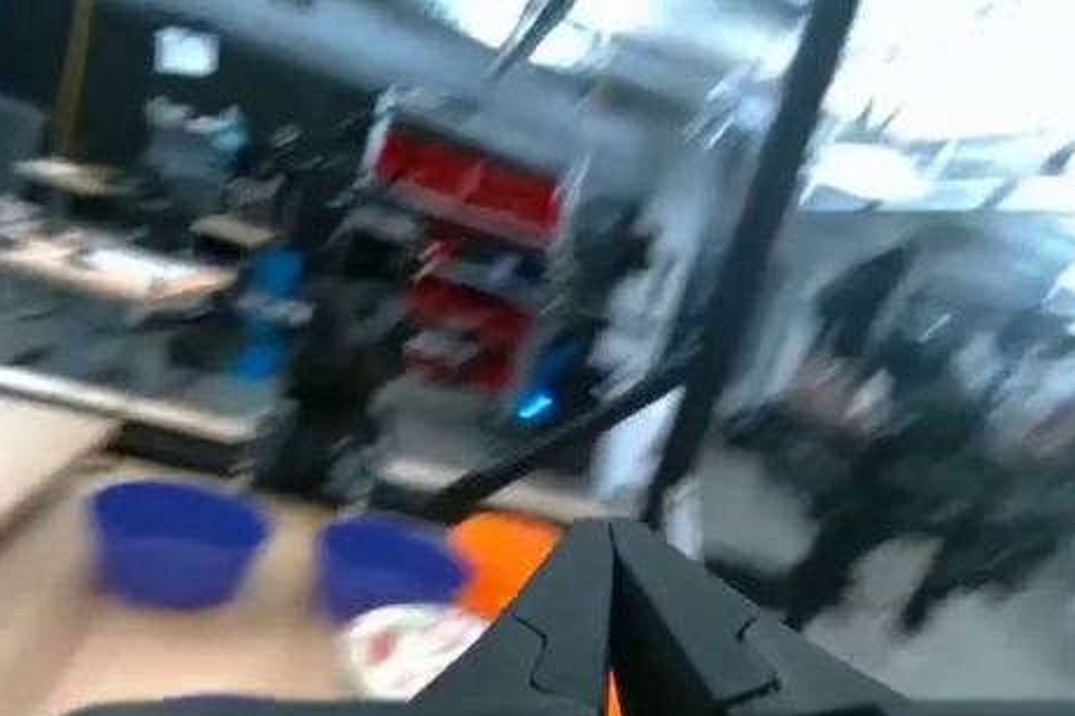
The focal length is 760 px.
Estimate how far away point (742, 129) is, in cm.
381.5
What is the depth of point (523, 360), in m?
4.030
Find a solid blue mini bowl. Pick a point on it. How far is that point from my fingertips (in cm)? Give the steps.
Where the fingertips would meet: at (612, 562), depth ≈ 11.0 cm
Solid blue mini bowl: at (192, 563), depth ≈ 47.6 cm
Forward = object depth - fingertip depth = 47.6 - 11.0 = 36.6 cm
Right of the fingertips ≈ -23.2 cm
Down from the fingertips ≈ 6.5 cm
Total distance = √(forward² + right² + down²) = √(36.6² + (-23.2)² + 6.5²) = 43.8 cm
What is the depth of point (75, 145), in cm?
362.4
